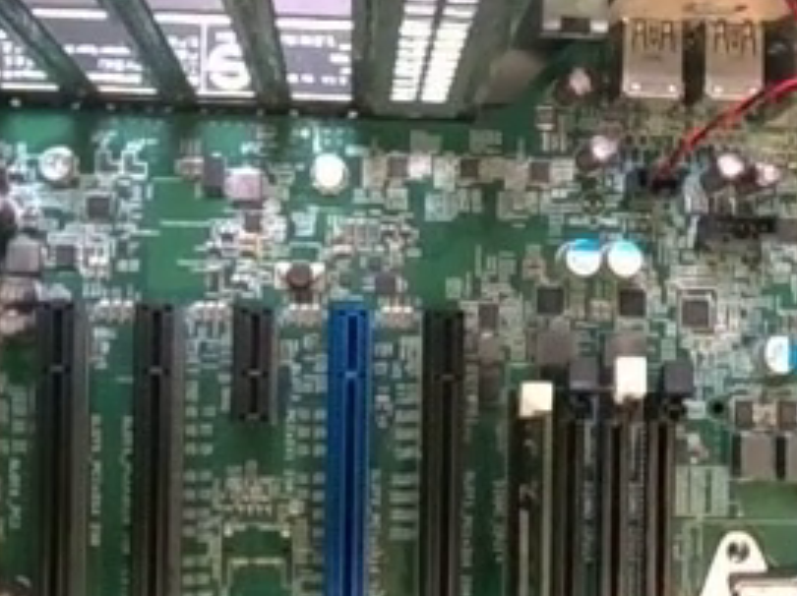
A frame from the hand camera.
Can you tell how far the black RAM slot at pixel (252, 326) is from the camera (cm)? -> 24.7
